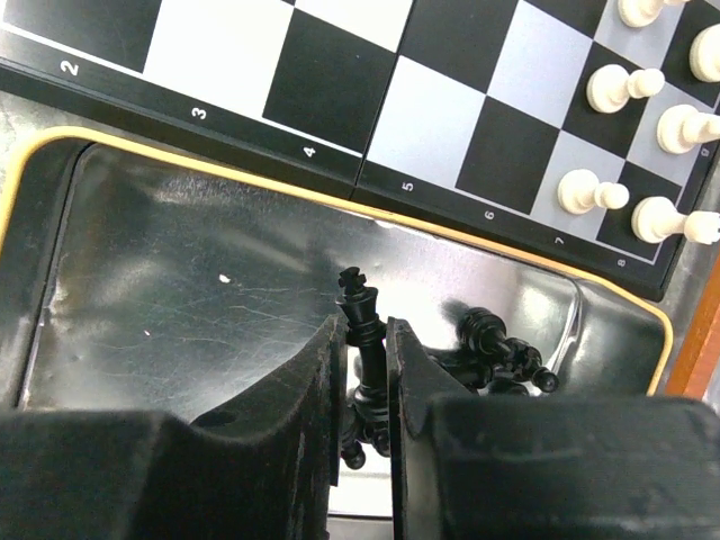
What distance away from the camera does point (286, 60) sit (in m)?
0.14

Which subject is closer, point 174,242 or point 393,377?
point 393,377

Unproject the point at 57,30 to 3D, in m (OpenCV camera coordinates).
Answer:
(-0.075, -0.059, 0.124)

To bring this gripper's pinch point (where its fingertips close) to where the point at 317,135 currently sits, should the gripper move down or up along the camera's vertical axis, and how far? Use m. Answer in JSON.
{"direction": "up", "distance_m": 0.058}

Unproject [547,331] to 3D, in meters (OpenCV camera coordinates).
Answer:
(0.078, 0.026, 0.200)

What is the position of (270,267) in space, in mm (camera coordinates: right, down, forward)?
(-29, -1, 164)

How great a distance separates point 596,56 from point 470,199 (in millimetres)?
67

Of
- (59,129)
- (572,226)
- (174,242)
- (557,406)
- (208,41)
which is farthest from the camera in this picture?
(572,226)

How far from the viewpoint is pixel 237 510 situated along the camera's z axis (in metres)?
0.05

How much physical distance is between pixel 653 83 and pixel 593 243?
0.06 meters

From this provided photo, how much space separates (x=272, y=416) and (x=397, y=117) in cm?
10.4

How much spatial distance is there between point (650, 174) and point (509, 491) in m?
0.19

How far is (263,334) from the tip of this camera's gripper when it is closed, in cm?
4.1

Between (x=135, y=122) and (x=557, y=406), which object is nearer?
(x=557, y=406)

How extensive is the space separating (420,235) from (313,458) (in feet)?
0.35

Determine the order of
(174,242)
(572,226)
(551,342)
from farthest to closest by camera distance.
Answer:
(551,342) → (572,226) → (174,242)

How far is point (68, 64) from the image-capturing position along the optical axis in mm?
126

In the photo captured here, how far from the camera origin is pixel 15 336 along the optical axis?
0.473 feet

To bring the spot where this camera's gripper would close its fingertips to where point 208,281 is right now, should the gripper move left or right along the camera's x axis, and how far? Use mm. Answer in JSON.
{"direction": "left", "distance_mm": 51}

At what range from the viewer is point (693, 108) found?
0.17 meters

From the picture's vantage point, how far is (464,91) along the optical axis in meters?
0.15

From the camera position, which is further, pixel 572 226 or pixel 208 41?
pixel 572 226

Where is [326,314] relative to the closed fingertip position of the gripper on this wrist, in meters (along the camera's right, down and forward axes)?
(-0.014, -0.002, 0.024)

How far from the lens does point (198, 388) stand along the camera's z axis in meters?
0.17

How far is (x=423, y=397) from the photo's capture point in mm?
85

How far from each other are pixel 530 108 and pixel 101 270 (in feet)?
0.48

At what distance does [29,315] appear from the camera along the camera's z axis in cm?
14.8
